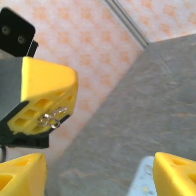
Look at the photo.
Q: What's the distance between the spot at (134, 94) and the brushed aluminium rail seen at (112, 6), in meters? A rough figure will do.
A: 0.42 m
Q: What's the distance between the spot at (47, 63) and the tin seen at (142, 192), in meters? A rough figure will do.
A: 0.26 m
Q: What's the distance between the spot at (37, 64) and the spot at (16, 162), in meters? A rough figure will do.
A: 0.07 m
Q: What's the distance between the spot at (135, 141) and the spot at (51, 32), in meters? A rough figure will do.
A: 0.51 m
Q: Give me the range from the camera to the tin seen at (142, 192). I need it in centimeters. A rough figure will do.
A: 30 cm
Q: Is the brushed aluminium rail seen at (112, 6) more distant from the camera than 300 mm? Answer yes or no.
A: yes
